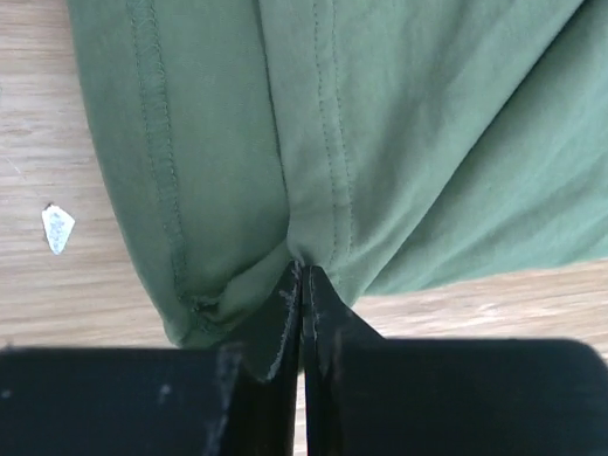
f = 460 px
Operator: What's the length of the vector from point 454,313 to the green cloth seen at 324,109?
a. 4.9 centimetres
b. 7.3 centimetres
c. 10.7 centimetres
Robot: c. 10.7 centimetres
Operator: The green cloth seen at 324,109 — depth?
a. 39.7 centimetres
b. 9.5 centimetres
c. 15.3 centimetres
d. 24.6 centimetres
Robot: c. 15.3 centimetres
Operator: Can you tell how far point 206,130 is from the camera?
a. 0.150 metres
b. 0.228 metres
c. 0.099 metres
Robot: a. 0.150 metres
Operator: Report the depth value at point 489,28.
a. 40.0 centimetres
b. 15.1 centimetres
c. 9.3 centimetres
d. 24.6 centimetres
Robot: b. 15.1 centimetres
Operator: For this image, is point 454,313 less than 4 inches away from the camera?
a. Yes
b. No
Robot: b. No
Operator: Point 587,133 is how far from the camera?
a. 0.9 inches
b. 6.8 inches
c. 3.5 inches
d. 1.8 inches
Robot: b. 6.8 inches
